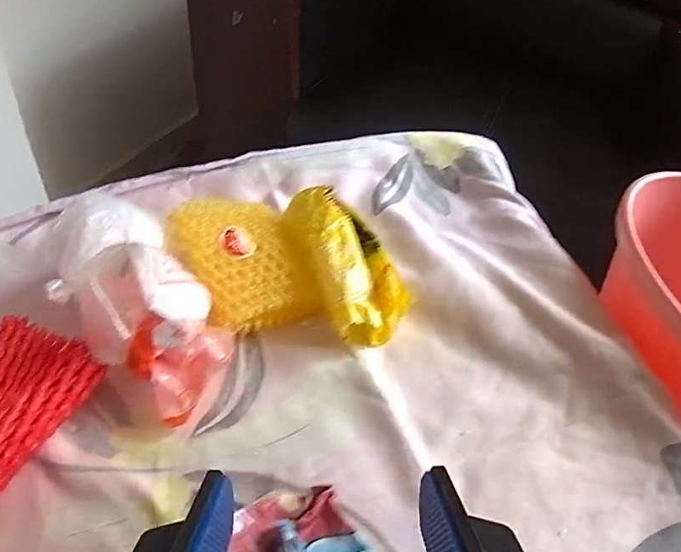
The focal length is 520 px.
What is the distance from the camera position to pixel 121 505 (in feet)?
0.582

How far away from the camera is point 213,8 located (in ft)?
2.194

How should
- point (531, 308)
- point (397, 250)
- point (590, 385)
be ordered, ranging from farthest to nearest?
point (397, 250) > point (531, 308) > point (590, 385)

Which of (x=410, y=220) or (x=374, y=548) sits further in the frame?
(x=410, y=220)

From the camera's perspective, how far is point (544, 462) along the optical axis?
19.9cm

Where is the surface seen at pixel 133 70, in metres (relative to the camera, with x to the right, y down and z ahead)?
(-0.460, -0.483, 1.056)

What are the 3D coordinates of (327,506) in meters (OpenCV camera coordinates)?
(-0.004, 0.082, 0.173)

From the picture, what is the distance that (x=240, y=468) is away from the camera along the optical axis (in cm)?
19.4

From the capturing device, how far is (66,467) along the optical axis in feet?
0.609

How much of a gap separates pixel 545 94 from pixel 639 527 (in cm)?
81.1

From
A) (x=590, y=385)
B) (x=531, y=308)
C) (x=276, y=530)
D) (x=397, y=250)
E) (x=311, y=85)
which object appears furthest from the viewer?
(x=311, y=85)

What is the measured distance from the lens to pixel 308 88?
75.0 centimetres

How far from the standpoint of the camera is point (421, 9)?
3.143 feet

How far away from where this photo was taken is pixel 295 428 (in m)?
0.210

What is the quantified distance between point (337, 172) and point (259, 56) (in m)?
0.463

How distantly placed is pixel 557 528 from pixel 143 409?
0.183 m

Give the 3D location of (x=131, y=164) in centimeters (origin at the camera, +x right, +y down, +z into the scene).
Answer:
(-49.1, -27.7, 115.1)

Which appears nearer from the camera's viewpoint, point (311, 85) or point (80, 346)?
point (80, 346)

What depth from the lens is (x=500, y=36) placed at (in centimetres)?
92.1

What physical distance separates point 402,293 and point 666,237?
257 mm

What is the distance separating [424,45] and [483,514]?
964 millimetres

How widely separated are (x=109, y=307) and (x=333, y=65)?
71.8 centimetres

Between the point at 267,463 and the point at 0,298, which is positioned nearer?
the point at 267,463
